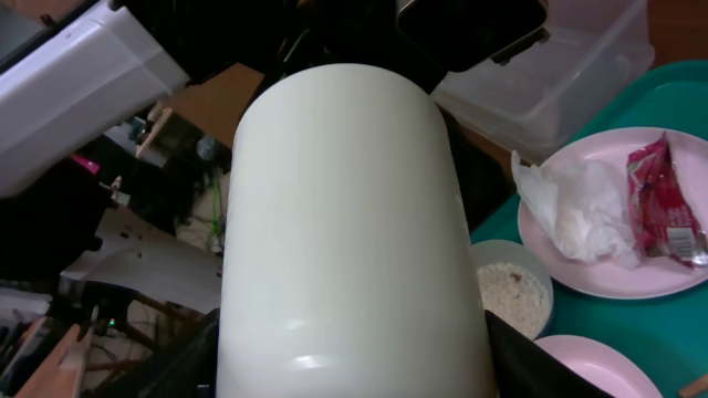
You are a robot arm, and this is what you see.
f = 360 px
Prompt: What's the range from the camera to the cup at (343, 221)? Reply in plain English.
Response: Approximately 7.2 centimetres.

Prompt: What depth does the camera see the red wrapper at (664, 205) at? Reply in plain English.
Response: It's 33.2 centimetres away.

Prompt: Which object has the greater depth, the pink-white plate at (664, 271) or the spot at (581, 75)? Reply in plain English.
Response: My answer is the spot at (581, 75).

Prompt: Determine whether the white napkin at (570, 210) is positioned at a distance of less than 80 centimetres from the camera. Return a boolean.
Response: true

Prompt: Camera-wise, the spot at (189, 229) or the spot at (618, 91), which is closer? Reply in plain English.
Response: Pretty sure it's the spot at (618, 91).

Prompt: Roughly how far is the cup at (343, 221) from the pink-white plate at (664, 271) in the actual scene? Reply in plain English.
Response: Roughly 37.6 centimetres in a straight line.

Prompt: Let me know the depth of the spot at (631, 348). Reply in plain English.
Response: Around 31.1 centimetres.

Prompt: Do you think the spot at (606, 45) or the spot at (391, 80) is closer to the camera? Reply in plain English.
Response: The spot at (391, 80) sits closer.

